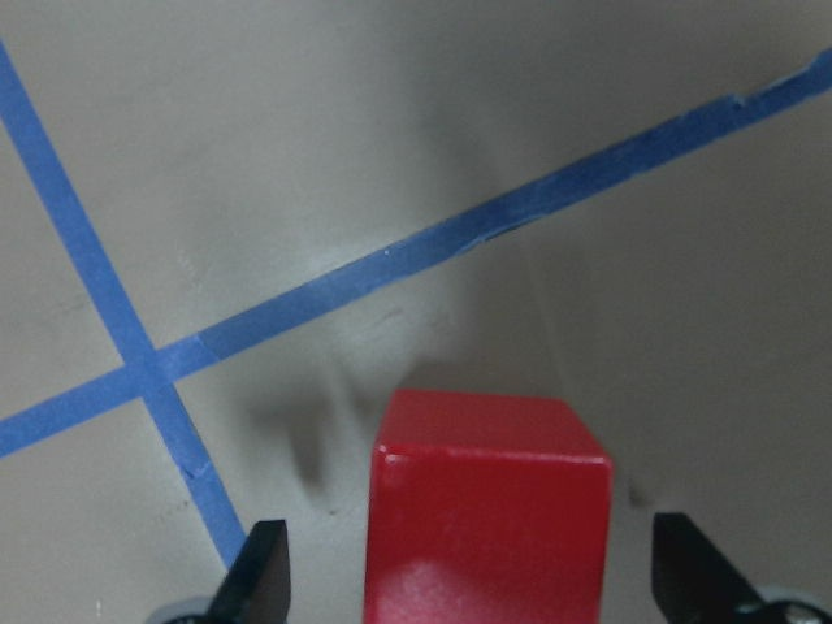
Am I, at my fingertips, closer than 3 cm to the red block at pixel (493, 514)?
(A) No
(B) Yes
A

